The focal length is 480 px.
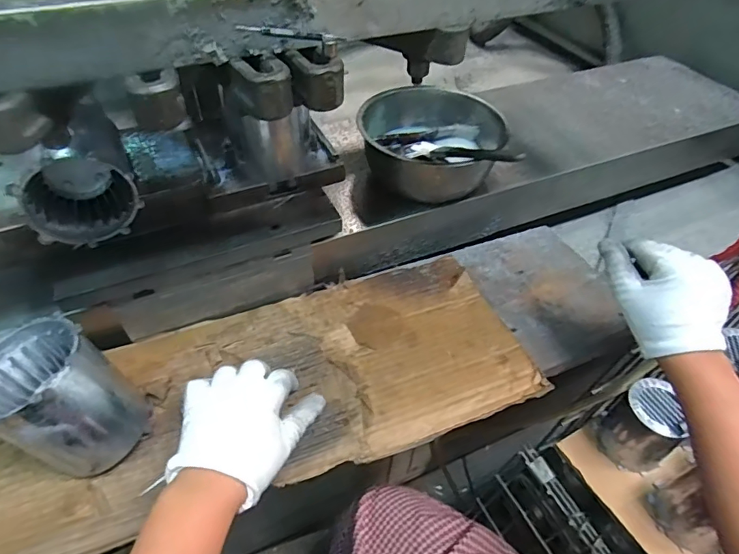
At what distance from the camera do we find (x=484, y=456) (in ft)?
4.029

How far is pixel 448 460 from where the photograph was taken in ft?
3.288

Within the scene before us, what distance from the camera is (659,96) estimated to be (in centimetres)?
79.0

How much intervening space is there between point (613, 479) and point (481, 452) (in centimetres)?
59.2

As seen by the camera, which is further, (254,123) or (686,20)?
(686,20)

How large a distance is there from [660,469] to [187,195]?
2.404ft

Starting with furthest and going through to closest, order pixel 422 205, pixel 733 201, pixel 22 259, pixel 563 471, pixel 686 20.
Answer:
pixel 686 20
pixel 733 201
pixel 563 471
pixel 422 205
pixel 22 259

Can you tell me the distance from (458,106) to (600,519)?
0.608 meters

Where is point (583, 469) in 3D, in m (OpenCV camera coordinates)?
(0.308, 0.277, 0.688)

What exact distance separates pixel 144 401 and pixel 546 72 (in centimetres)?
109.0

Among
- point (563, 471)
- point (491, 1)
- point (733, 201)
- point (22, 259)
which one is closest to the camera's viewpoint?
point (491, 1)

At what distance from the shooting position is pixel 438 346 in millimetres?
515

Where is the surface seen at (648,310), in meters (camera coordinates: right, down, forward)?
(0.250, 0.030, 0.428)

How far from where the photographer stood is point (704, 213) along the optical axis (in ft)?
2.699

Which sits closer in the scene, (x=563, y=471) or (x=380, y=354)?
(x=380, y=354)

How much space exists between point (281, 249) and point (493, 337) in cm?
25.1

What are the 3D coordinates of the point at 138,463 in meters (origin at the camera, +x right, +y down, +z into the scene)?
(-0.206, 0.166, 0.423)

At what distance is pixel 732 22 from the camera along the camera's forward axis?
0.828m

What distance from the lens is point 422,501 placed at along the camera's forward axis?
0.610 meters

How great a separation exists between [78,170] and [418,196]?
367 millimetres

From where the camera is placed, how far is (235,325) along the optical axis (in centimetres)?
53.3

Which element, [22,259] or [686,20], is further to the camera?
[686,20]

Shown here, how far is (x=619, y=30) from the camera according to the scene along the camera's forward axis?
1.017m
